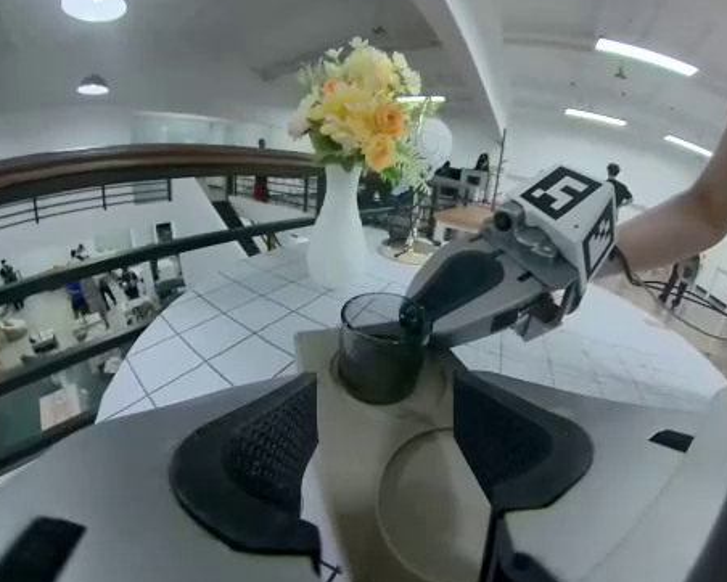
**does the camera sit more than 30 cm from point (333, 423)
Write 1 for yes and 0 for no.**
0

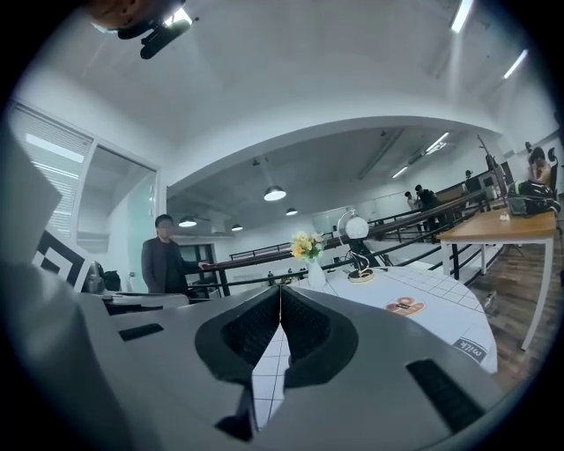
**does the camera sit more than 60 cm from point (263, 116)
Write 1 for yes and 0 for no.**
1

